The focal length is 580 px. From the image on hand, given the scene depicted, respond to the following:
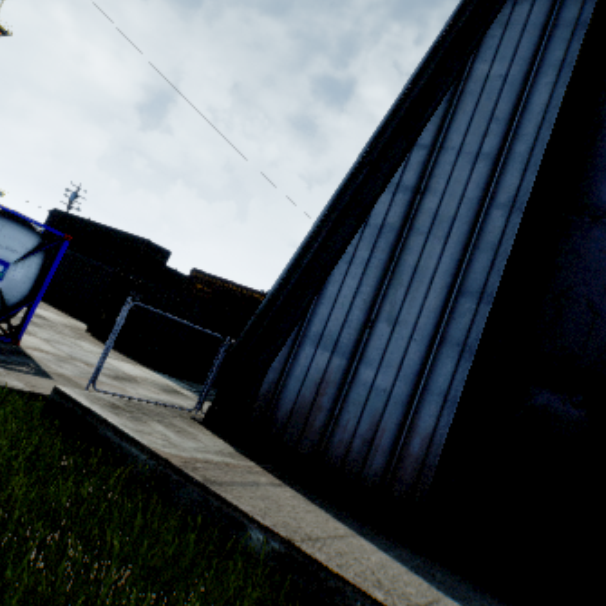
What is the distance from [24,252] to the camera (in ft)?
45.7

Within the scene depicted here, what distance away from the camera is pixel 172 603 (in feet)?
17.5

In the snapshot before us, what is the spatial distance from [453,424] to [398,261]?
3.07m

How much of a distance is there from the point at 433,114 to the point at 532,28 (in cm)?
246

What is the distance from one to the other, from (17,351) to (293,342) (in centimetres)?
689

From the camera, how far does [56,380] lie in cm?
1235

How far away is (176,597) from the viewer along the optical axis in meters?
5.62

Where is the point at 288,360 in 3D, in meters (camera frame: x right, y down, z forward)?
(-0.30, 1.06, 11.48)

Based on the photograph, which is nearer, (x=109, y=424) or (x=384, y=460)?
(x=109, y=424)

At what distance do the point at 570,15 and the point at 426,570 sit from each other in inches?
389

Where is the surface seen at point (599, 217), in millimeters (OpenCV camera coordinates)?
(5022, -1500, 9998)

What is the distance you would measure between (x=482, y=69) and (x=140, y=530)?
1003cm

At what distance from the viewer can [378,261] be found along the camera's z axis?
36.6 ft

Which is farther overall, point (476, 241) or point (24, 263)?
point (24, 263)

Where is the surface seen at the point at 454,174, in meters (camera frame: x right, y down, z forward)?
(2.86, -2.48, 10.89)

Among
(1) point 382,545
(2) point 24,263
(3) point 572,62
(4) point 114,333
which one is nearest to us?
(1) point 382,545

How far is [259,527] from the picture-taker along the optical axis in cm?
707

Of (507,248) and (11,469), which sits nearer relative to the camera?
(11,469)

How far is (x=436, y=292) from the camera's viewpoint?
10.5 meters

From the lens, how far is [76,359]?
16.3m

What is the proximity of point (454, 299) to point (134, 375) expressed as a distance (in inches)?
446

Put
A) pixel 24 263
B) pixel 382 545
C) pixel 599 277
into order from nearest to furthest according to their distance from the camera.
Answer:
1. pixel 382 545
2. pixel 599 277
3. pixel 24 263

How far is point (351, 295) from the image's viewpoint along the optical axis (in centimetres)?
1122
